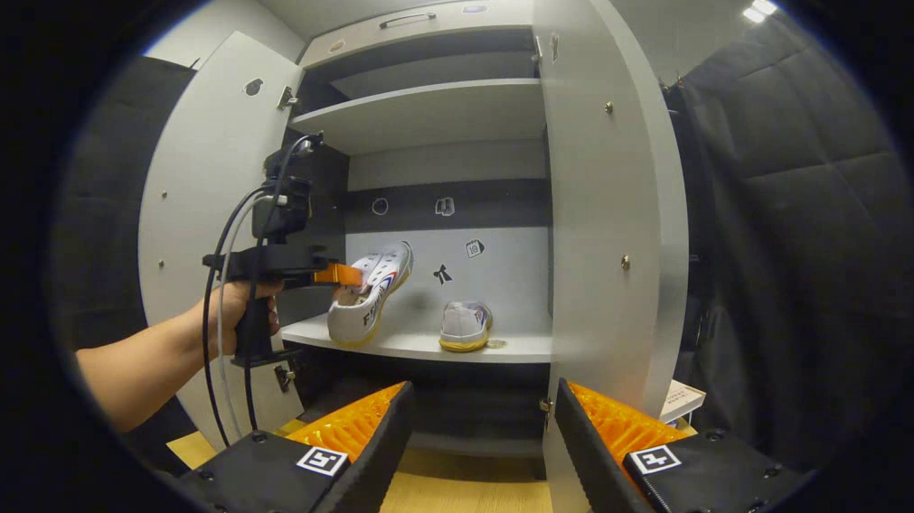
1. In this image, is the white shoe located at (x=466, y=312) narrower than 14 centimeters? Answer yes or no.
Yes
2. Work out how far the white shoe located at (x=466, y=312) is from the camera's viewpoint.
The distance from the camera to the white shoe located at (x=466, y=312) is 0.383 meters.
